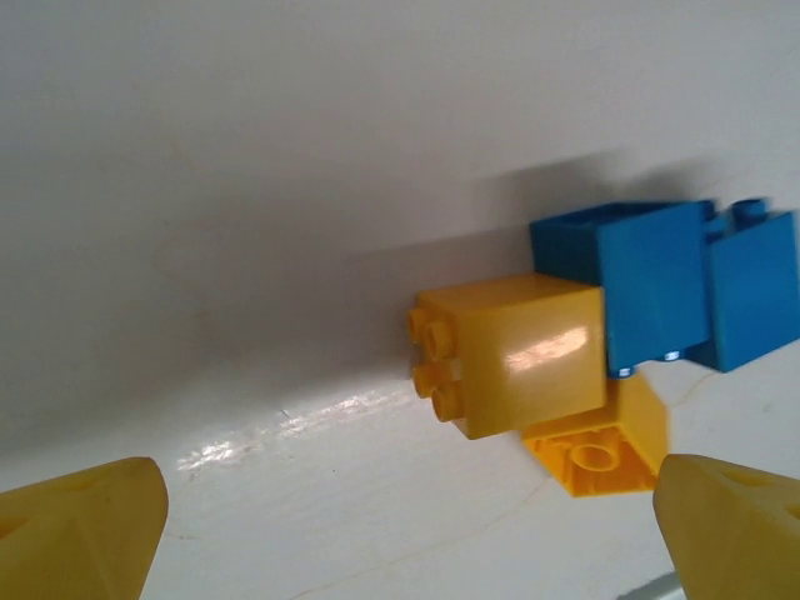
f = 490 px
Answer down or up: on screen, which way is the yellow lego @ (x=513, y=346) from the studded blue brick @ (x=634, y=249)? Down.
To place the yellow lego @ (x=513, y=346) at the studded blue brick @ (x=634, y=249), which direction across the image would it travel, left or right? Right.
